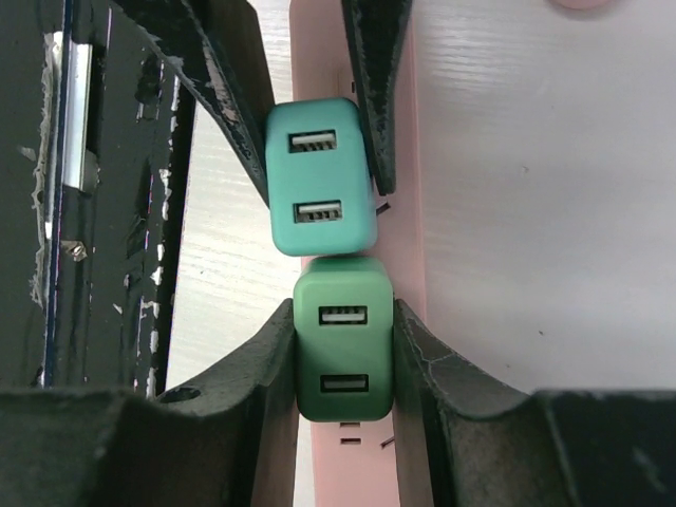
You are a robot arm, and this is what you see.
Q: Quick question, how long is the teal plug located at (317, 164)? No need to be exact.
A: Around 4 centimeters.
